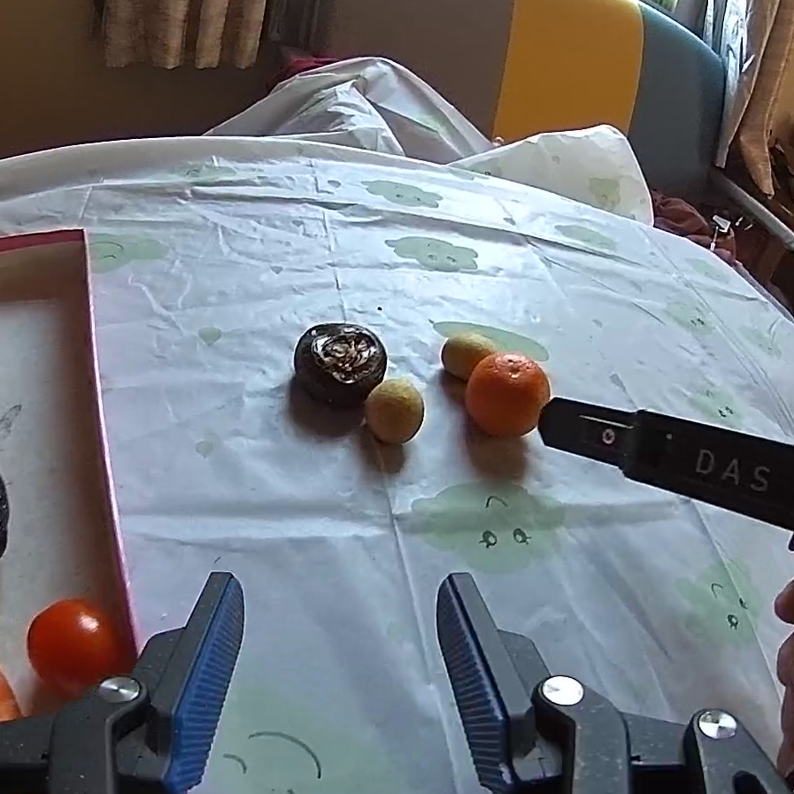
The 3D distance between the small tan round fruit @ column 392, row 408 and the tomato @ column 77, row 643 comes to 14.9 cm.
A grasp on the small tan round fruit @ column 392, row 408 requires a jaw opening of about 2.5 cm.
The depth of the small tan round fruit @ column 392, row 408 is 22.3 cm.
